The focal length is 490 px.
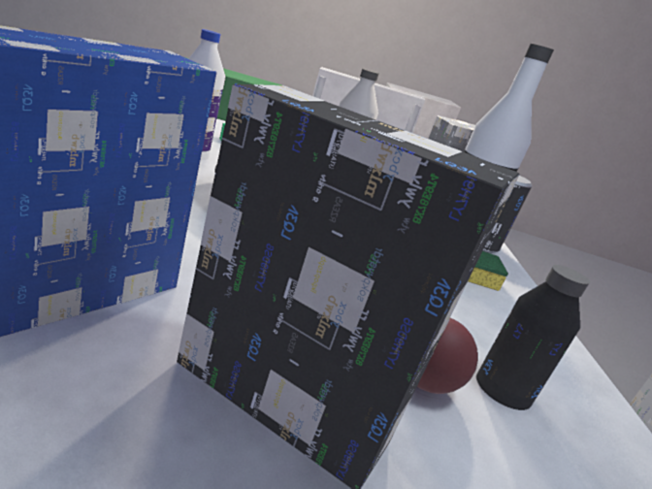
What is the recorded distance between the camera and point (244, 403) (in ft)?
1.140

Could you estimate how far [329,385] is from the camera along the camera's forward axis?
1.009ft

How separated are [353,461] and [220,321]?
0.126 m

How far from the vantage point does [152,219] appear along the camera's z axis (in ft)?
1.308

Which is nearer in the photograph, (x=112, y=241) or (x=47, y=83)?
(x=47, y=83)

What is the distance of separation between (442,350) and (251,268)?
0.180 meters

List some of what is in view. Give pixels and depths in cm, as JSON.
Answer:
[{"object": "bottle", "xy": [534, 340], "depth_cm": 42.6}, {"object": "box", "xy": [73, 171], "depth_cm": 32.4}]

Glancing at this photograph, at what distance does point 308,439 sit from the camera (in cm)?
32.7

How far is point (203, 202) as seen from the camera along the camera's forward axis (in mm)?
661

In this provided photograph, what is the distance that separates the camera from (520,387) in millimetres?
443

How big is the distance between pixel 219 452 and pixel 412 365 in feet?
0.458

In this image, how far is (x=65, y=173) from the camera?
320 mm

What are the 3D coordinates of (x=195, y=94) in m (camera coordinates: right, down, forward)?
(-0.101, -0.116, 0.373)

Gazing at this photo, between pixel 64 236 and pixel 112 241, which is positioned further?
pixel 112 241

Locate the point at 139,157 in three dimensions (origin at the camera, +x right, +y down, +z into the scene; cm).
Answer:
(-14.1, -6.6, 36.0)

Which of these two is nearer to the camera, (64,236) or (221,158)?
(221,158)

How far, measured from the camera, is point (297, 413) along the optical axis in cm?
32.6

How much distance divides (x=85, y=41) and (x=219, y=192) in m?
0.155
